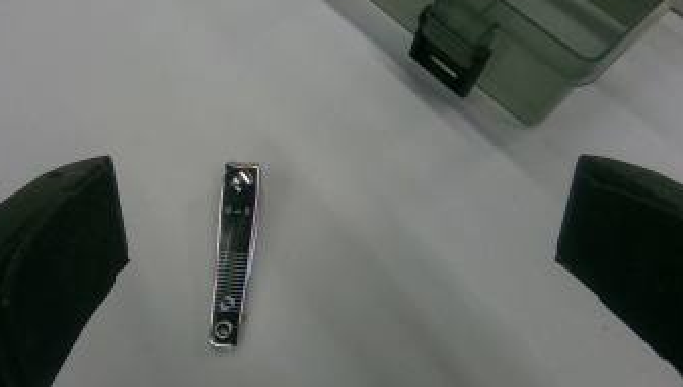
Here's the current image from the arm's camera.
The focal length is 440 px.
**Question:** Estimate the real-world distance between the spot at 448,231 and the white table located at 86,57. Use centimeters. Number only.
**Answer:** 15.5

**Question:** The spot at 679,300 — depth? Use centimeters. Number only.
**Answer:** 7.2

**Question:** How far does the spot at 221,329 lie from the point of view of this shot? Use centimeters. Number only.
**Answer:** 13.2

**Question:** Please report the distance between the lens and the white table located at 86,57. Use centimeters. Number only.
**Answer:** 16.9

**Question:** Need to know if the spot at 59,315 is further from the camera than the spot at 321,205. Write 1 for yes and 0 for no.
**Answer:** 0

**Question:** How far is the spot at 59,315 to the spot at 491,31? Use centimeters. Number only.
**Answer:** 13.3

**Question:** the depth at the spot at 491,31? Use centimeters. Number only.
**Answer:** 13.6

